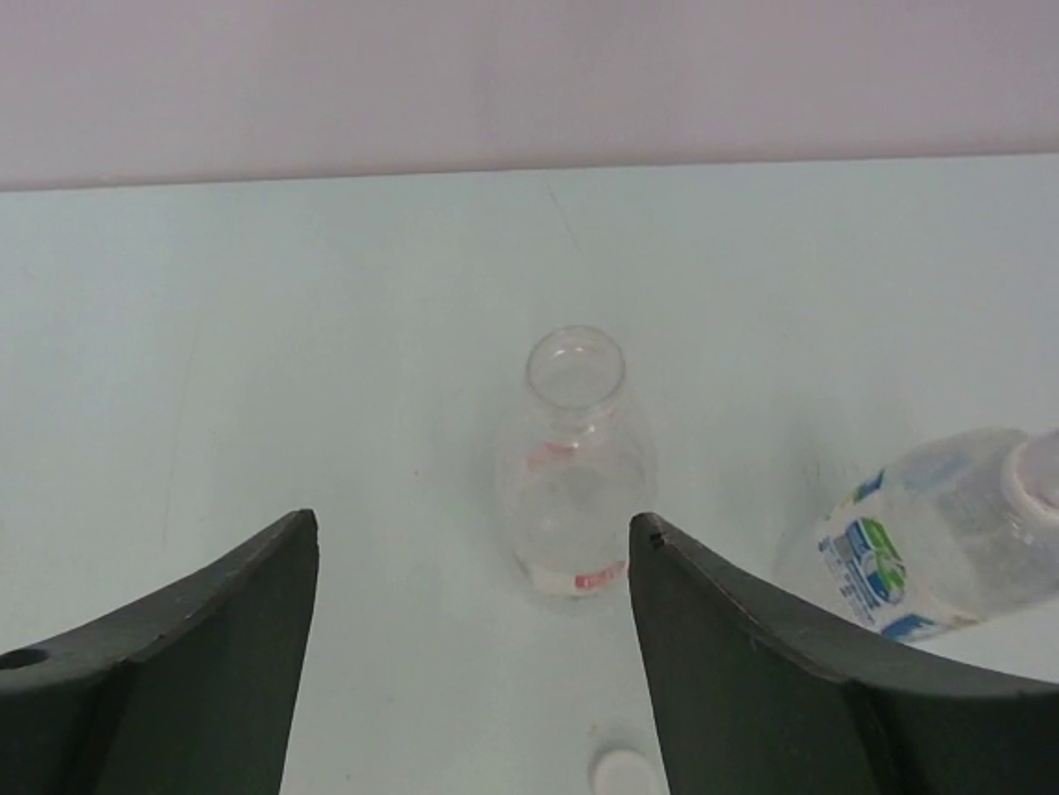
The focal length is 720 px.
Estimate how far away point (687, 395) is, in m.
0.44
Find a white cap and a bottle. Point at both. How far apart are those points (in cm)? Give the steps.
White cap: pixel (626, 784), depth ≈ 36.0 cm
Bottle: pixel (941, 545), depth ≈ 25.6 cm
Difference in the image plane ≈ 16.3 cm
Depth difference = 36.0 - 25.6 = 10.4 cm
Total distance = √(difference in the image plane² + depth difference²) = √(16.3² + 10.4²) = 19.3 cm
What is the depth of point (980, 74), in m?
0.45
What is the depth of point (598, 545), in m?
0.29
